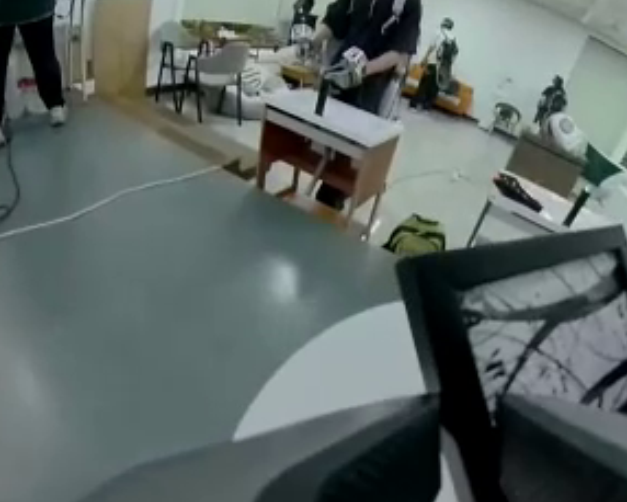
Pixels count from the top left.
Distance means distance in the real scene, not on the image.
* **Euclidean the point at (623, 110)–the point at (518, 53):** 2.26 meters
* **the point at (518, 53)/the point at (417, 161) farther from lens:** The point at (518, 53)
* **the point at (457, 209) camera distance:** 2.64 meters
